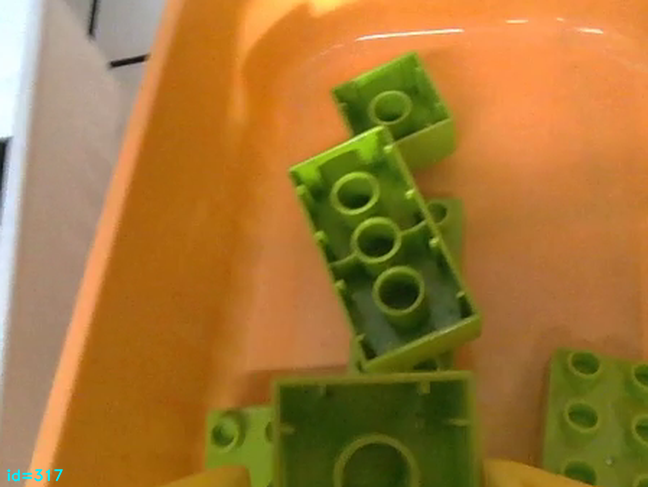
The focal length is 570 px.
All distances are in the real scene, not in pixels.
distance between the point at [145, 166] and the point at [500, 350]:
114 mm
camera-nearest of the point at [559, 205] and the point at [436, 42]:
the point at [559, 205]
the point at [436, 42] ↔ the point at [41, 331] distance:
165 mm
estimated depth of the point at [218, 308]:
186 mm
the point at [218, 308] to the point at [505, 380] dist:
93 mm
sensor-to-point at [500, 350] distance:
168 mm
